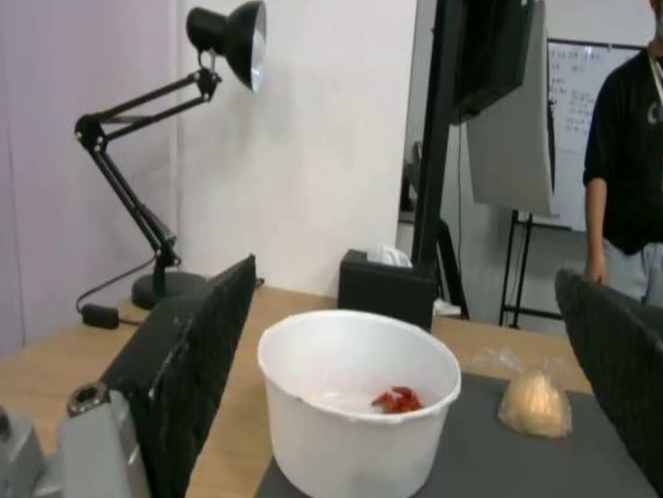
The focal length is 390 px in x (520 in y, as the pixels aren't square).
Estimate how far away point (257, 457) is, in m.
0.454
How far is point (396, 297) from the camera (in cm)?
80.3
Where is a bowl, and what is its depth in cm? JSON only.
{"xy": [351, 456], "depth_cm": 36.9}
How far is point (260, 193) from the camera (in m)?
0.930
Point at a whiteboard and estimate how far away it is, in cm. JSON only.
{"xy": [581, 66], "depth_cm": 254.9}
